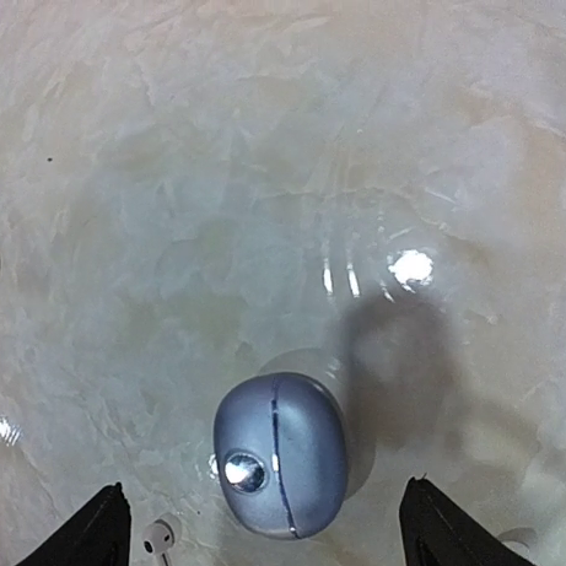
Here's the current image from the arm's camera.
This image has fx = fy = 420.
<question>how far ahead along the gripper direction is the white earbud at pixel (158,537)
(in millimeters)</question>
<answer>43 millimeters</answer>
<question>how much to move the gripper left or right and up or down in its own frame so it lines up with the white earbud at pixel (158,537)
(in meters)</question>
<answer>Left: 0.048 meters; down: 0.086 meters</answer>
